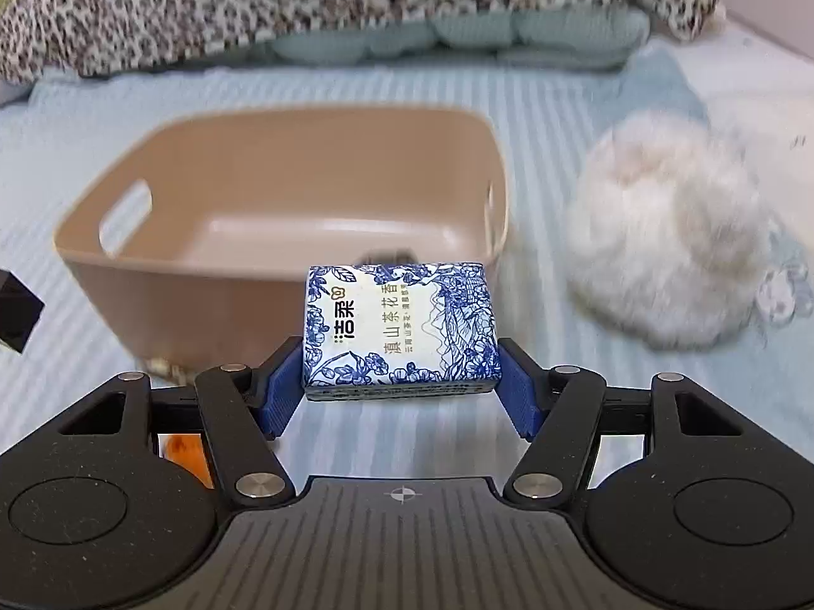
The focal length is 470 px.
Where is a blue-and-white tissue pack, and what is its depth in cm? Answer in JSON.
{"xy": [385, 330], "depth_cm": 13.3}
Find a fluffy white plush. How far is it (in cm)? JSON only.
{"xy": [668, 220], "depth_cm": 29.1}
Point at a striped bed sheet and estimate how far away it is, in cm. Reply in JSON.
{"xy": [25, 160], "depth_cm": 56.3}
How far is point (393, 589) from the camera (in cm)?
4.0
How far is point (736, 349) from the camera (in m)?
0.296
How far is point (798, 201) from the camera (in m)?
0.367
